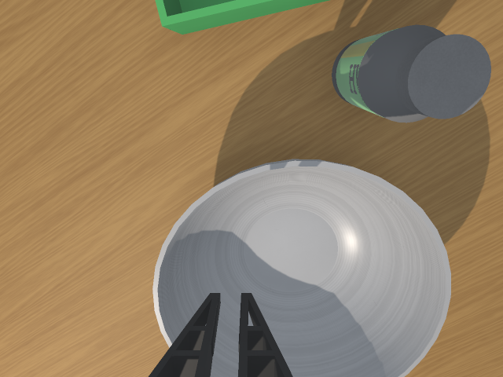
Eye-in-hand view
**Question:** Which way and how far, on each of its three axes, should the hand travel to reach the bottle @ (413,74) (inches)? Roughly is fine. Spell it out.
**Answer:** right by three inches, up by four inches, back by zero inches

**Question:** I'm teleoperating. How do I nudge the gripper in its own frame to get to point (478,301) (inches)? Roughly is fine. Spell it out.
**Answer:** right by eight inches, down by three inches, forward by four inches

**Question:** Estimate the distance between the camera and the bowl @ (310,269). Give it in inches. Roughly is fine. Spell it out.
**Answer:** eleven inches

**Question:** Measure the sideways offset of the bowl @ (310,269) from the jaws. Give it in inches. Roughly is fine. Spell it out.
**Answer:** right by two inches

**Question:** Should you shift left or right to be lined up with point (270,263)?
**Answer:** right

